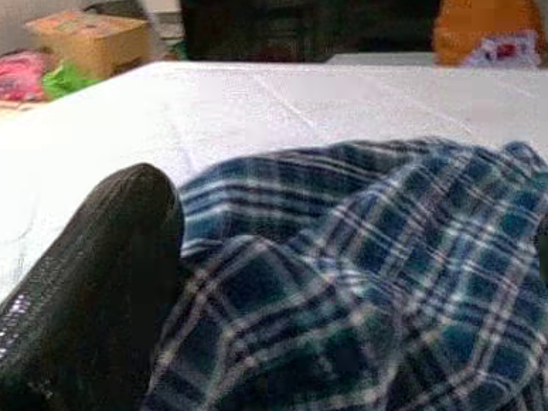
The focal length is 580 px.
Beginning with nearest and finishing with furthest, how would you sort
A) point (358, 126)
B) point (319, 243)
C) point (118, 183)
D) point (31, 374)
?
point (31, 374) → point (118, 183) → point (319, 243) → point (358, 126)

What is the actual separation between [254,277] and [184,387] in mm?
23

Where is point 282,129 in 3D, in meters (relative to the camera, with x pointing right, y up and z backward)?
(0.008, 0.067, -0.509)

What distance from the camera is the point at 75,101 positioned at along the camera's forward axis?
2.205 ft

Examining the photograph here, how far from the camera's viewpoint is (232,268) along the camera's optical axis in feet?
0.356

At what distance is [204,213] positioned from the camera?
166 millimetres

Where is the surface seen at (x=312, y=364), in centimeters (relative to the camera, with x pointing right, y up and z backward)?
(0.7, -3.1, -11.1)

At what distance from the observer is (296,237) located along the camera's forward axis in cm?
16.4

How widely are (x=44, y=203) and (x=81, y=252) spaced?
362 mm

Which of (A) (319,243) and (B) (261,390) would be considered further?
(A) (319,243)

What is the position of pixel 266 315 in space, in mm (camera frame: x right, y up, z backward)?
(-1, -21, -109)

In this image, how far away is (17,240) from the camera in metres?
0.360

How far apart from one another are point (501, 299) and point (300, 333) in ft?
0.309

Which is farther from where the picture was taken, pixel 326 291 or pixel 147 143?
pixel 147 143

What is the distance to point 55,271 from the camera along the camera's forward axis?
7.1cm

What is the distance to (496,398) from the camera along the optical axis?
13.5 centimetres

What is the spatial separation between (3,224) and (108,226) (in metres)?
0.338

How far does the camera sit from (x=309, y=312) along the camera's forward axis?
11.1 cm

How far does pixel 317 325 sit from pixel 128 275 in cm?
4.5

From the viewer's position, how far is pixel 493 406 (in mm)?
133

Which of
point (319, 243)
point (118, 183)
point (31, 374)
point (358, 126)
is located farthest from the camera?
point (358, 126)

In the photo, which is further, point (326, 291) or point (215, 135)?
point (215, 135)

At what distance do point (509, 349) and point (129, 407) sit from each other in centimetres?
11.9
